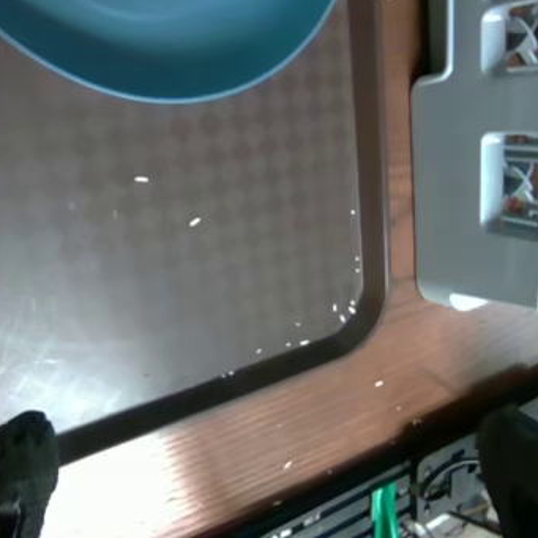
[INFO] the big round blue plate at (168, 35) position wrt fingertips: left: 5 cm, up: 6 cm and forward: 22 cm
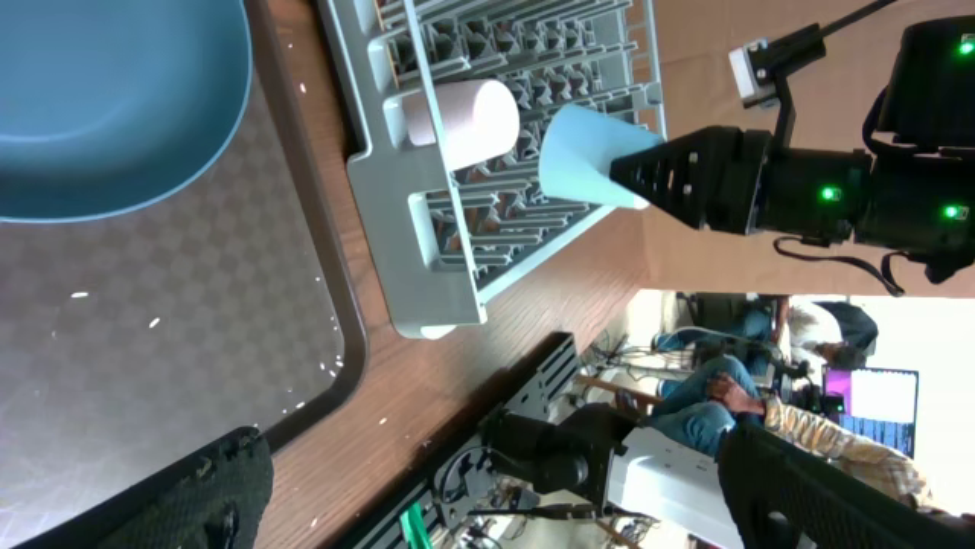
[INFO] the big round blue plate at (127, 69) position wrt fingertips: left: 21 cm, up: 5 cm and forward: 23 cm
